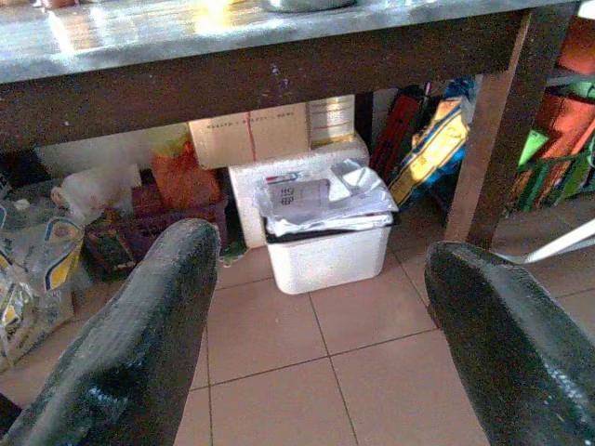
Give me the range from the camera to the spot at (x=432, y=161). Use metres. That's 0.926 metres.
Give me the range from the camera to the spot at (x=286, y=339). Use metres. That's 0.917 metres.
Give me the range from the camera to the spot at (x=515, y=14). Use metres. That's 0.464 metres.
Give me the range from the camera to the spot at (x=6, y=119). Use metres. That's 0.399 metres.
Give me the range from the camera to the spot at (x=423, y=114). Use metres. That's 1.228 metres.
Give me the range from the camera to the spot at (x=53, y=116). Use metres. That's 0.408 metres.
